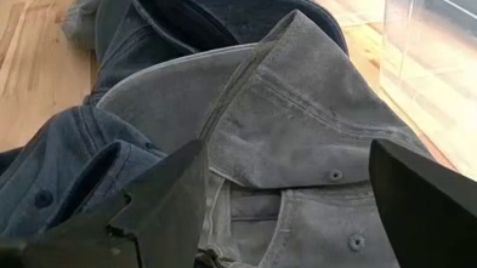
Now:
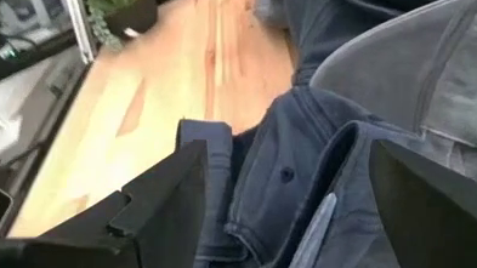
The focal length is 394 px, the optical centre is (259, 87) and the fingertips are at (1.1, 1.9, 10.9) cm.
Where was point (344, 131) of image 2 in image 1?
[105, 150]
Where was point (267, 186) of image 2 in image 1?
[14, 210]
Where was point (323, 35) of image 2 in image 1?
[126, 61]
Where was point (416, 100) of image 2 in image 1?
[199, 134]
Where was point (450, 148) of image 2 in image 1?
[221, 185]
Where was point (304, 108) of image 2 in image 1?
[81, 128]
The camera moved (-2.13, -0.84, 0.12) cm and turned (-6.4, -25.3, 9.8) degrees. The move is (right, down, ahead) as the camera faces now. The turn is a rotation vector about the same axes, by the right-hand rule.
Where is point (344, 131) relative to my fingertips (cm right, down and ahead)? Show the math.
Same point in image 1: (105, 150)
Lens distortion: small
Without the rotation = (105, 150) rotated by (6.4, 25.3, -9.8) degrees = (295, 111)
Shift in x = 295 - 344 = -49 px
Pixels from centre = 295 - 259 = 36 px
Depth = (focal length * move right - pixels from centre * move ahead) / shift = (394 * (-2.13) - 36 * 0.12) / (-49) = (-839.22 - 4.32) / (-49) = -843.54 / (-49) = 17.2 cm
Right of the camera = (x - centre x) * depth / focal length = (344 - 259) * 17.2 / 394 = 3.7 cm
Down from the camera = (y - centre y) * depth / focal length = (131 - 87) * 17.2 / 394 = 1.9 cm
Offset = (right, down, depth) - fingertips = (3.7, 1.9, 17.2) - (1.1, 1.9, 10.9) = (2.6, 0.0, 6.3) cm
Between the fingers? no
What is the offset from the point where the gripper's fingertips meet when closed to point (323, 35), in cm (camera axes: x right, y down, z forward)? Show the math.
Same point in image 1: (126, 61)
Lens distortion: small
Without the rotation = (126, 61) rotated by (6.4, 25.3, -9.8) degrees = (298, 26)
Shift in x = 298 - 323 = -25 px
Pixels from centre = 298 - 259 = 39 px
Depth = (focal length * move right - pixels from centre * move ahead) / shift = (394 * (-2.13) - 39 * 0.12) / (-25) = (-839.22 - 4.68) / (-25) = -843.9 / (-25) = 33.8 cm
Right of the camera = (x - centre x) * depth / focal length = (323 - 259) * 33.8 / 394 = 5.5 cm
Down from the camera = (y - centre y) * depth / focal length = (35 - 87) * 33.8 / 394 = -4.5 cm
Offset = (right, down, depth) - fingertips = (5.5, -4.5, 33.8) - (1.1, 1.9, 10.9) = (4.4, -6.4, 22.9) cm
Between the fingers? no
